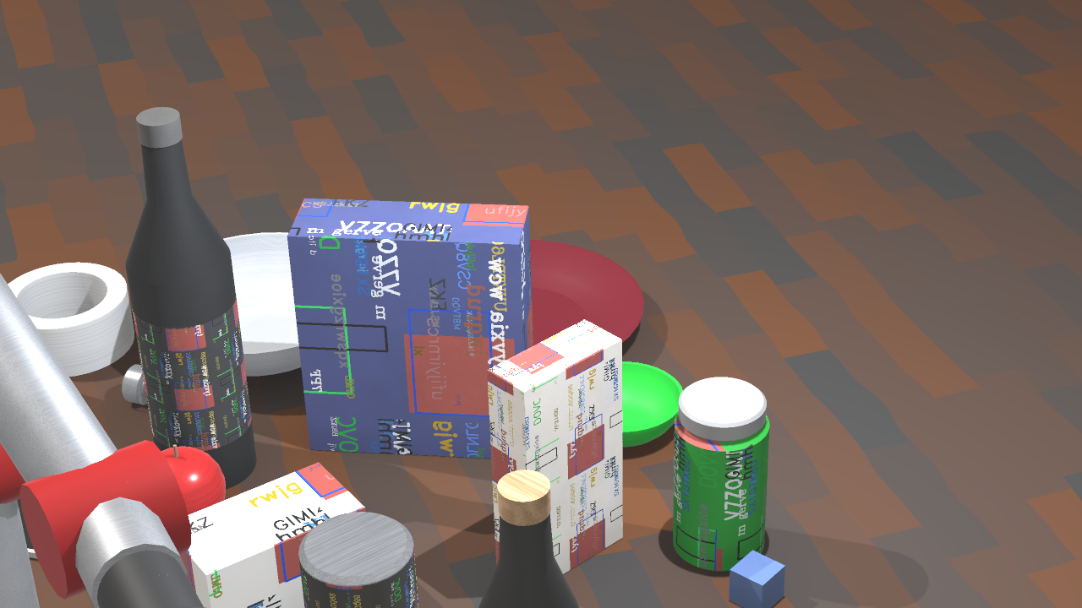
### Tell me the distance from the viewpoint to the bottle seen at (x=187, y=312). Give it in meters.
Roughly 1.39 m.

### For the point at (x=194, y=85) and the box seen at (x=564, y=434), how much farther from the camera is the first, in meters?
Roughly 0.78 m.

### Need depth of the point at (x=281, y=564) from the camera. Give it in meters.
Roughly 1.31 m.

